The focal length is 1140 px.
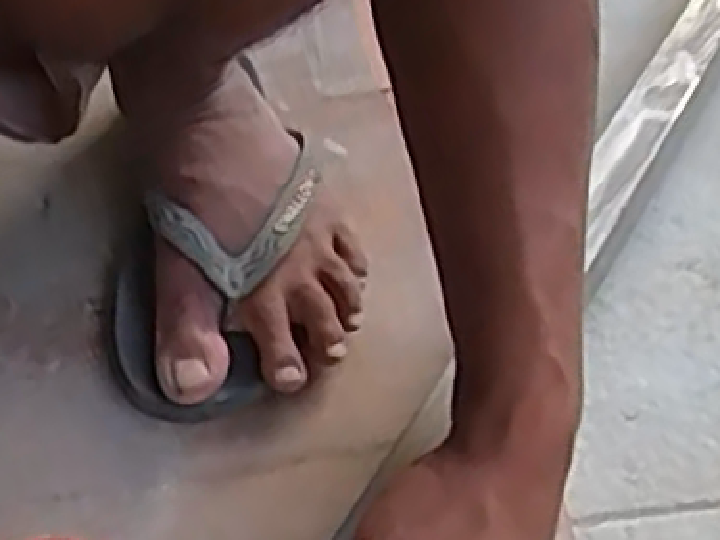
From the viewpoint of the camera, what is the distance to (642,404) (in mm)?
554

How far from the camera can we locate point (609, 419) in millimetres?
546

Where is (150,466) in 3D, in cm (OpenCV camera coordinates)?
(-9.3, 8.8, 51.0)

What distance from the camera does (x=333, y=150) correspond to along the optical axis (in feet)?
2.102

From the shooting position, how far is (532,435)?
40.3 centimetres

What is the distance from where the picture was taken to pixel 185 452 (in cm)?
51.6

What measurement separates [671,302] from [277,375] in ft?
0.734

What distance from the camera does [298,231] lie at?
54.6 centimetres

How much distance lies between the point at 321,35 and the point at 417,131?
0.270m

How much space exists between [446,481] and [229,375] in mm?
147

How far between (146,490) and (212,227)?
12.3 centimetres

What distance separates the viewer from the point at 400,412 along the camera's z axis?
513 millimetres

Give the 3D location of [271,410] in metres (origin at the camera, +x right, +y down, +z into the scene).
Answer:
(-0.041, 0.065, 0.529)

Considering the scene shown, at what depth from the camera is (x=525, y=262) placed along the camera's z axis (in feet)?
1.330

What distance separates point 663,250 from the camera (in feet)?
2.075

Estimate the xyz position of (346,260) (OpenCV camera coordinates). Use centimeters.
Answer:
(-0.6, -0.4, 55.4)

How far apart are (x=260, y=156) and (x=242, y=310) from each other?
8.0 centimetres

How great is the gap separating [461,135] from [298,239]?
14.3cm
